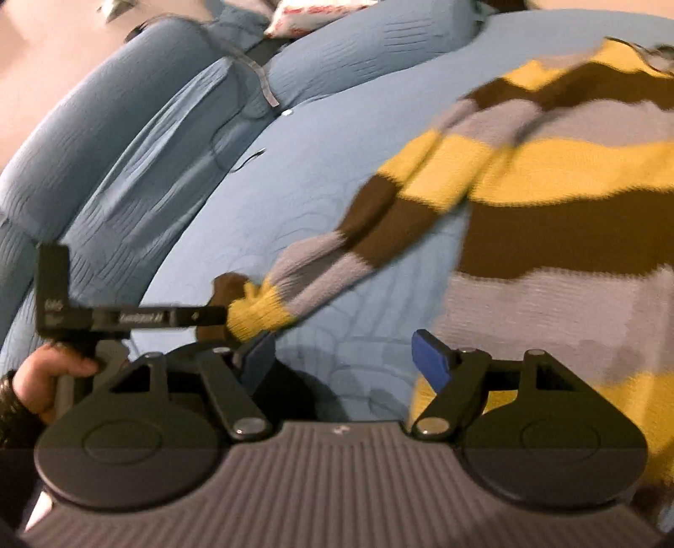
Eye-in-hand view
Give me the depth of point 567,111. Point 567,111 sits about 0.197 metres away.
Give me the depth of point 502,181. Point 502,181 sits about 0.192 metres away.
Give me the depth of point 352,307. Point 352,307 sits about 0.208 metres away.
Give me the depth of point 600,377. Point 600,377 sits about 0.100 metres away.
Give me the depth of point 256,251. Point 256,251 sits about 0.338 metres away.
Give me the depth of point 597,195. Point 597,195 sits about 0.143 metres away.
